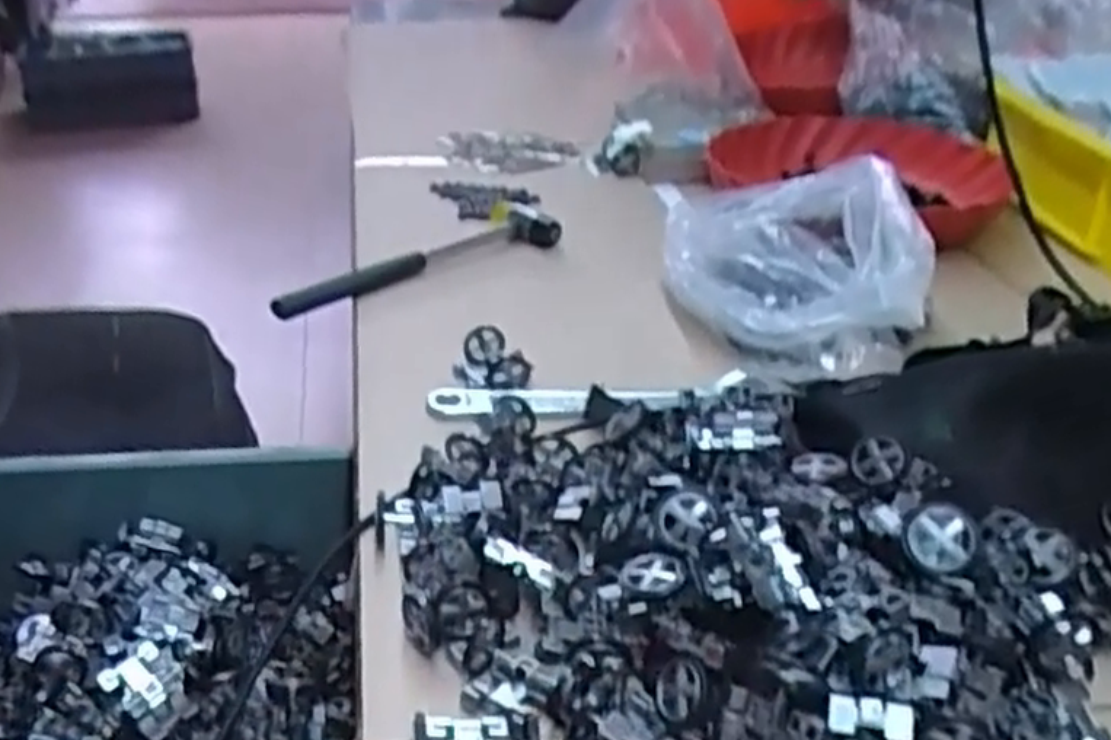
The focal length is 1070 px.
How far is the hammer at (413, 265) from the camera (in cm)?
82.9
